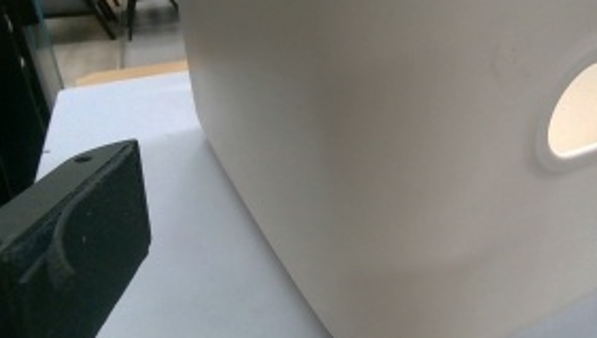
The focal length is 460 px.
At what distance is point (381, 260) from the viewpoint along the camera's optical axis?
141mm

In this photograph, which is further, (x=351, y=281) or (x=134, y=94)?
(x=134, y=94)

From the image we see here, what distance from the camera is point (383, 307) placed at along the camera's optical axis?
15.2 cm

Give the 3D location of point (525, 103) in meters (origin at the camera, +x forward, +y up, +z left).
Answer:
(0.119, 0.018, -0.061)

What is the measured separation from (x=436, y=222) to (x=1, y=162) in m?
1.173

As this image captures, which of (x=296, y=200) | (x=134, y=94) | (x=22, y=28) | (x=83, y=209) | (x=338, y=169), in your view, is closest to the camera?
(x=83, y=209)

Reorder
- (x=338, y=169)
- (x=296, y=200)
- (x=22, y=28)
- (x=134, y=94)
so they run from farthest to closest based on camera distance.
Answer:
(x=22, y=28) → (x=134, y=94) → (x=296, y=200) → (x=338, y=169)

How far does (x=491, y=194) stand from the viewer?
13.3cm

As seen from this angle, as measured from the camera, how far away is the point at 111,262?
0.085 meters

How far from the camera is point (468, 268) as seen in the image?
0.147 meters

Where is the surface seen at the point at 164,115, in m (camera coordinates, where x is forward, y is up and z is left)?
(0.377, 0.043, 0.107)

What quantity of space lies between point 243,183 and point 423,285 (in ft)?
0.418

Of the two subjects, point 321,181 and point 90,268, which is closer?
point 90,268

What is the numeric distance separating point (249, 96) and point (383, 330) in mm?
103

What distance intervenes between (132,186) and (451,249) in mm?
95

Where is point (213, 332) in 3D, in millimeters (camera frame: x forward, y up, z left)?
(199, -69, 35)

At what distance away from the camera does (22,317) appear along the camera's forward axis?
0.062m

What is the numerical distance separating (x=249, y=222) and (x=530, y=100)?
17.3 cm

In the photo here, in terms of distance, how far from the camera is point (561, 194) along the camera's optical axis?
14.8 centimetres

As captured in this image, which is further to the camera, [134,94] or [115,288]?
[134,94]

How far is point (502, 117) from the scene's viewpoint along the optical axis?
118mm

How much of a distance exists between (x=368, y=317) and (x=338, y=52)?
0.092 meters

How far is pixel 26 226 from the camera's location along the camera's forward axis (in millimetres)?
65
